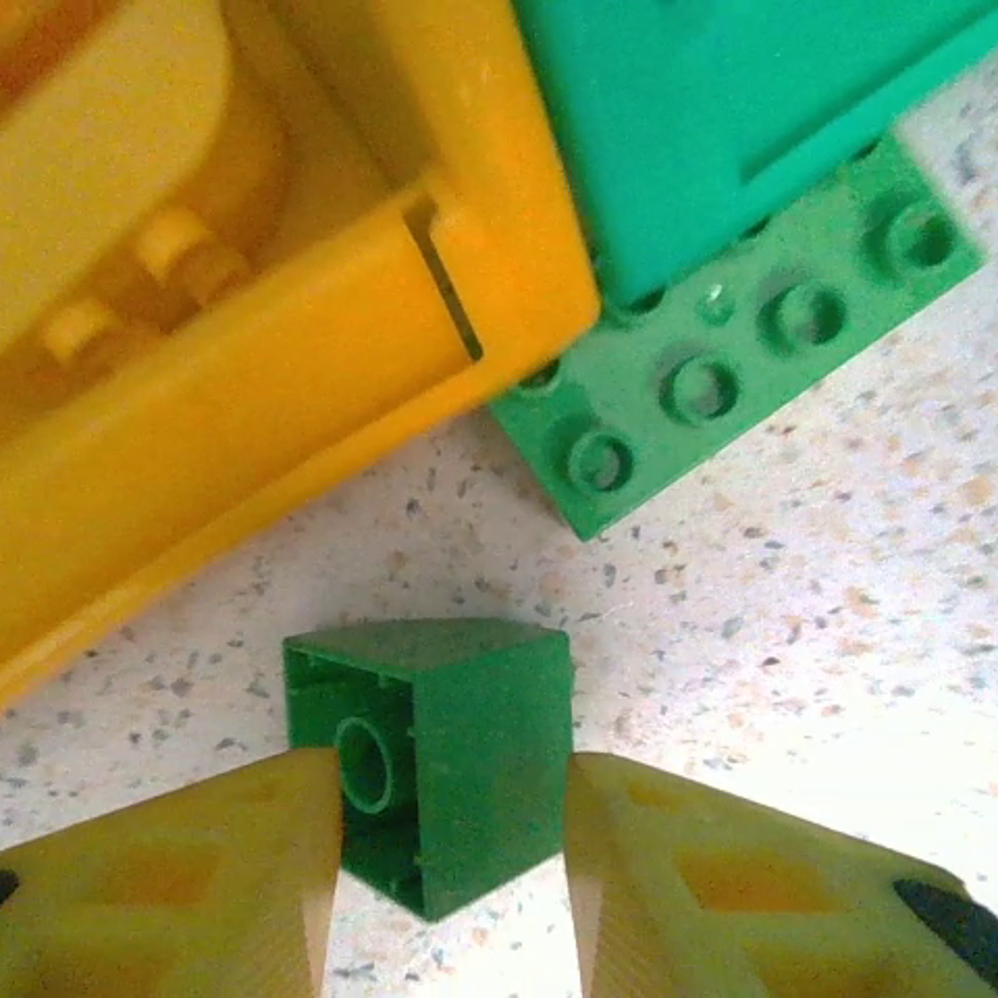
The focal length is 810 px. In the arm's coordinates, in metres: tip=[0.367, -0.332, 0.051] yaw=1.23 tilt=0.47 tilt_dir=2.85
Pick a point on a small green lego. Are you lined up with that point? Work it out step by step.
Small green lego: at (439, 759)
Where the gripper would land: (450, 779)
Gap right in the image ≈ -0.001 m
Gap up in the image ≈ 0.002 m
Image right, in the arm's axes = (cos(yaw), sin(yaw)) = (cos(1.23), sin(1.23)) = (0.334, 0.942)
Image up, in the arm's axes = (-sin(yaw), cos(yaw)) = (-0.942, 0.334)
Move = gap right · image right + gap up · image up = -0.001 · (0.334, 0.942) + 0.002 · (-0.942, 0.334) = (-0.002, 0.000) m
Target = tip + move = (0.367, -0.332) + (-0.002, 0.000) = (0.365, -0.332) m
Length of the move = √((-0.002)² + 0.000²) = 0.002 m
Lined up (within 0.02 m)? 0.002 < 0.02, so yes
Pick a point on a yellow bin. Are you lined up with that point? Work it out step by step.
Yellow bin: at (190, 458)
Where the gripper would land: (450, 779)
Gap right in the image ≈ -0.027 m
Gap up in the image ≈ 0.038 m
Image right, in the arm's axes = (cos(yaw), sin(yaw)) = (cos(1.23), sin(1.23)) = (0.334, 0.942)
Image up, in the arm's axes = (-sin(yaw), cos(yaw)) = (-0.942, 0.334)
Move = gap right · image right + gap up · image up = -0.027 · (0.334, 0.942) + 0.038 · (-0.942, 0.334) = (-0.045, -0.013) m
Target = tip + move = (0.367, -0.332) + (-0.045, -0.013) = (0.322, -0.345) m
Length of the move = √((-0.045)² + (-0.013)²) = 0.047 m
Lined up (within 0.02 m)? 0.047 ≥ 0.02, so no
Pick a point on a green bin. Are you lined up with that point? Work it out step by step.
Green bin: at (751, 104)
Where the gripper would land: (450, 779)
Gap right in the image ≈ 0.030 m
Gap up in the image ≈ 0.073 m
Image right, in the arm's axes = (cos(yaw), sin(yaw)) = (cos(1.23), sin(1.23)) = (0.334, 0.942)
Image up, in the arm's axes = (-sin(yaw), cos(yaw)) = (-0.942, 0.334)
Move = gap right · image right + gap up · image up = 0.030 · (0.334, 0.942) + 0.073 · (-0.942, 0.334) = (-0.059, 0.053) m
Target = tip + move = (0.367, -0.332) + (-0.059, 0.053) = (0.308, -0.279) m
Length of the move = √((-0.059)² + 0.053²) = 0.079 m
Lined up (within 0.02 m)? 0.079 ≥ 0.02, so no
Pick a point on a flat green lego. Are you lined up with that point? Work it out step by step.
Flat green lego: at (751, 344)
Where the gripper would land: (450, 779)
Gap right in the image ≈ 0.039 m
Gap up in the image ≈ 0.054 m
Image right, in the arm's axes = (cos(yaw), sin(yaw)) = (cos(1.23), sin(1.23)) = (0.334, 0.942)
Image up, in the arm's axes = (-sin(yaw), cos(yaw)) = (-0.942, 0.334)
Move = gap right · image right + gap up · image up = 0.039 · (0.334, 0.942) + 0.054 · (-0.942, 0.334) = (-0.038, 0.055) m
Target = tip + move = (0.367, -0.332) + (-0.038, 0.055) = (0.329, -0.277) m
Length of the move = √((-0.038)² + 0.055²) = 0.067 m
Lined up (within 0.02 m)? 0.067 ≥ 0.02, so no
